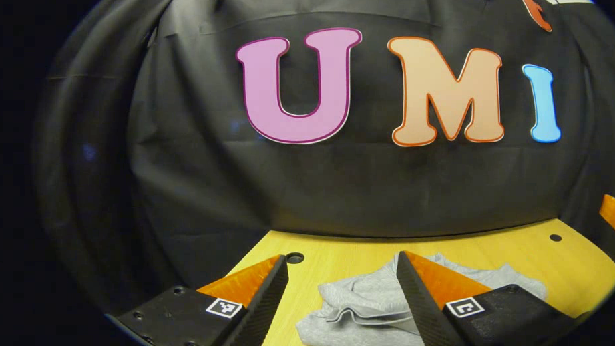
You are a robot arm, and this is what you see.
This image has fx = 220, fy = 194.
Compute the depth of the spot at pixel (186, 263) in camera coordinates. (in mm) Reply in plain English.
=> The distance from the camera to the spot at pixel (186, 263) is 612 mm.
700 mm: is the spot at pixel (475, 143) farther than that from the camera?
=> nope
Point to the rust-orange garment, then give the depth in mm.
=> I can't answer that: there isn't a rust-orange garment in the photo.
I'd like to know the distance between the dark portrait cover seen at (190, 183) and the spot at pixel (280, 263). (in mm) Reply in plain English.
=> I don't see the dark portrait cover anywhere in the frame.
